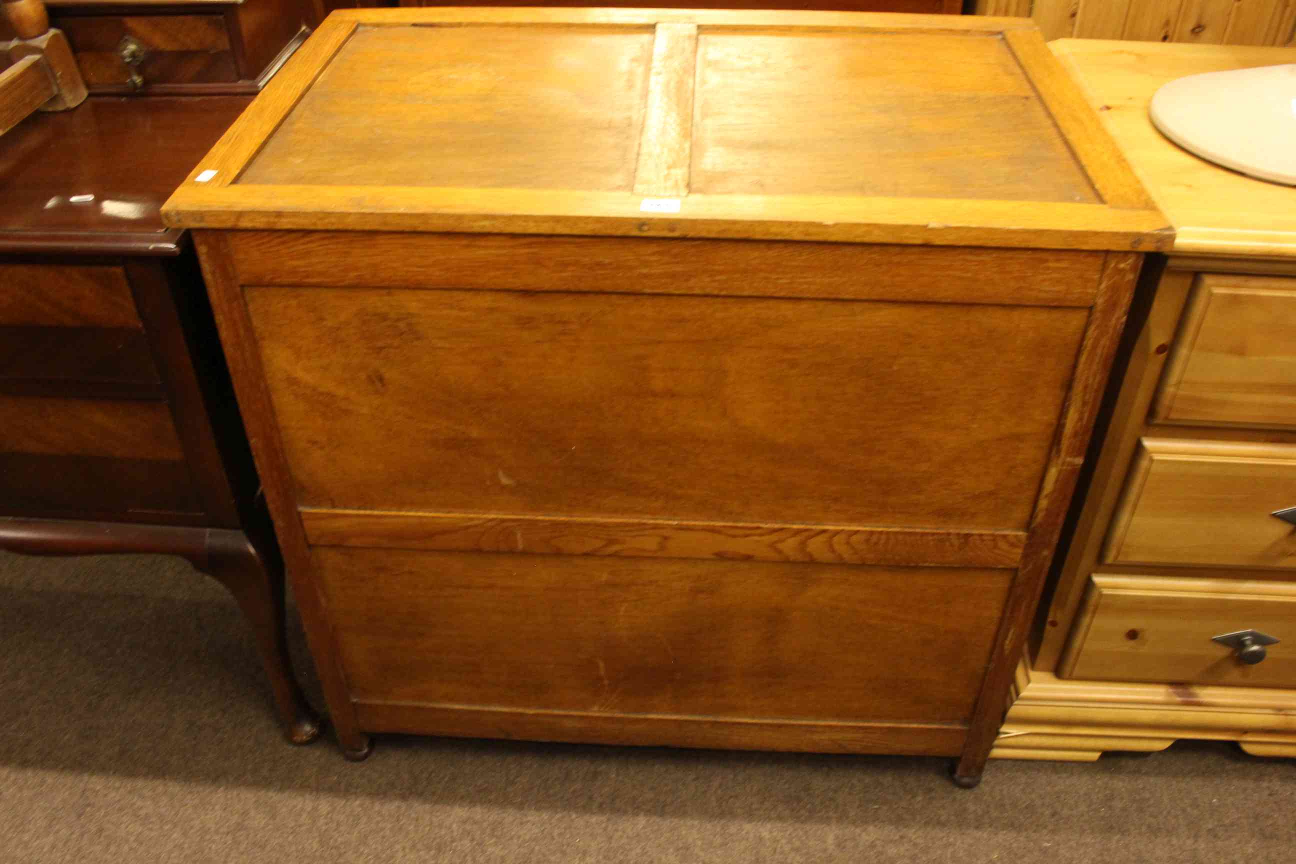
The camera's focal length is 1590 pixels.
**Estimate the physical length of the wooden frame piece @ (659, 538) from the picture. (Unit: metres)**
0.8

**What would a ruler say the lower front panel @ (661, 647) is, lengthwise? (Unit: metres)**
0.8

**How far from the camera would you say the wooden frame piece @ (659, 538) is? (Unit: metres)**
1.7

